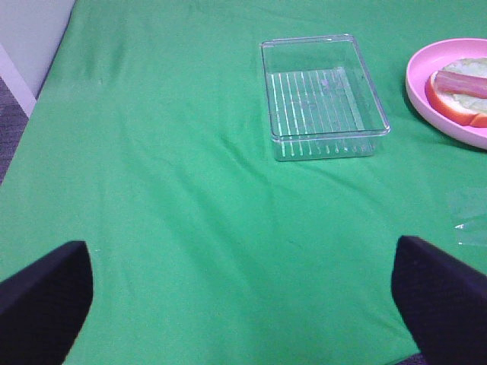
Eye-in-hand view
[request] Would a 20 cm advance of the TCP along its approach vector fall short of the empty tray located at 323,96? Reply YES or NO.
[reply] YES
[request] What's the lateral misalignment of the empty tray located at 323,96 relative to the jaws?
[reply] Estimate: 12.1 cm right.
